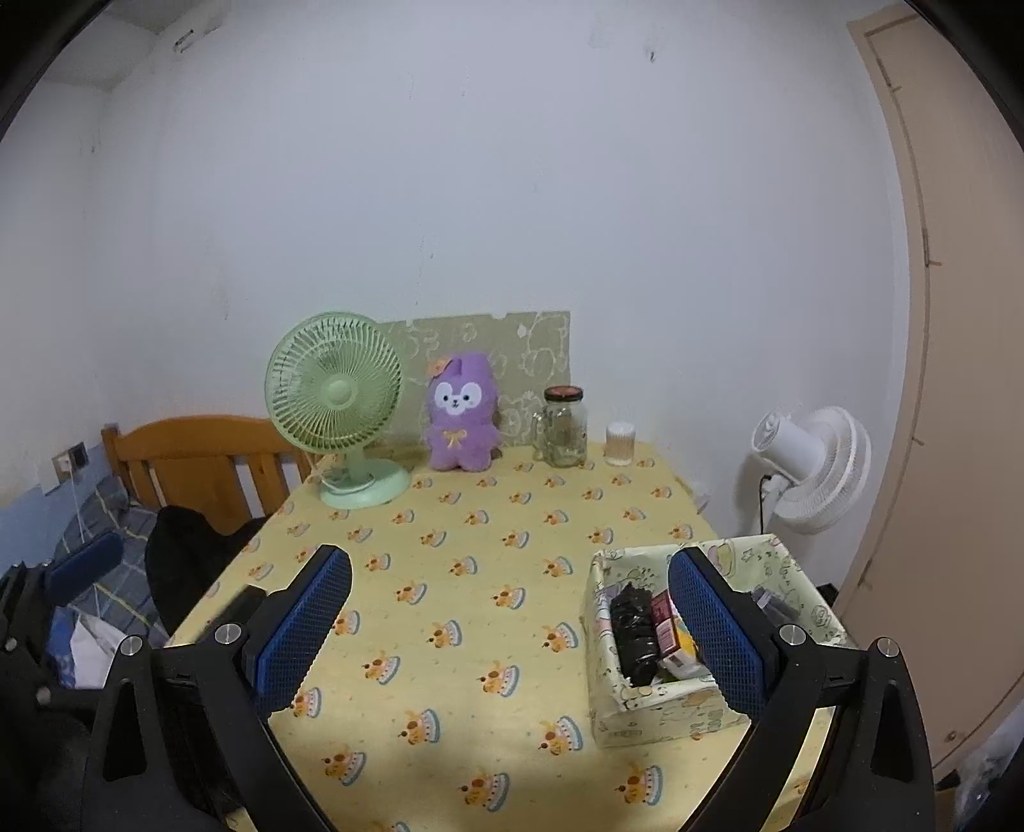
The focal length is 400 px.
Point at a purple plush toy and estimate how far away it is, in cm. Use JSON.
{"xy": [462, 415], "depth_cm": 71.4}
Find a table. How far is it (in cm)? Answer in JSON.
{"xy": [487, 511], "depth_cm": 60.3}
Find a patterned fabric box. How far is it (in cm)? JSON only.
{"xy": [671, 711], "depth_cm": 20.0}
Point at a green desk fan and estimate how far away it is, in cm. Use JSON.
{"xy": [336, 399], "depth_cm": 51.3}
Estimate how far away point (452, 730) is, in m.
0.263
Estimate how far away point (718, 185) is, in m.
0.627
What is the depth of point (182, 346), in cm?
74.3
